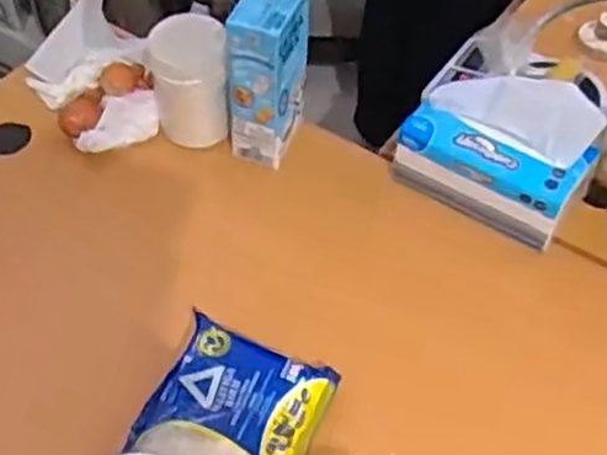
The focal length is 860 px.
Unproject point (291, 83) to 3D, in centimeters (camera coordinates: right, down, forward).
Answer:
(-1.4, -15.4, 92.5)

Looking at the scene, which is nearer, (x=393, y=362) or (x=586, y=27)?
(x=393, y=362)

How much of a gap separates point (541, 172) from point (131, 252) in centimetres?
44.8

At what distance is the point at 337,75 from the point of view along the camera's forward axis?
79.49 inches

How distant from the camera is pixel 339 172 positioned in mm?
1027

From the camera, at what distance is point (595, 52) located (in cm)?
110.0

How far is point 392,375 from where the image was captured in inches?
39.00

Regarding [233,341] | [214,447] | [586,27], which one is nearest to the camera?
[214,447]

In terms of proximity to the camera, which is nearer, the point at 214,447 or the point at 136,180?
the point at 214,447

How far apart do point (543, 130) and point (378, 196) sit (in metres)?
0.211

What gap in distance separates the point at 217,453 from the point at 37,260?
0.351 m

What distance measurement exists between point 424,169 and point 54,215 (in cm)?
41.4

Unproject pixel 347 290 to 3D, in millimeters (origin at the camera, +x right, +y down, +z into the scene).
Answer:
(51, 74, 1003)

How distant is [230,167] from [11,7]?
3.326 feet

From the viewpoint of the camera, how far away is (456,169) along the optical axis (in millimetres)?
898

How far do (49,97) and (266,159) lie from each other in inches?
10.41

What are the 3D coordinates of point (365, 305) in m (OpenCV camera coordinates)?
(0.071, 0.091, 1.001)

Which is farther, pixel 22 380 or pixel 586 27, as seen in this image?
pixel 586 27

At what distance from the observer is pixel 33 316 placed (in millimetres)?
904

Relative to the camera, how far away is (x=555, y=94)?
88.8 cm

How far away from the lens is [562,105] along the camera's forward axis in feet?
2.916

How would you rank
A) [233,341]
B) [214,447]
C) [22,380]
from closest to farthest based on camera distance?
1. [214,447]
2. [233,341]
3. [22,380]

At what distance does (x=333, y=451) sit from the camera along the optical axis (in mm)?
763
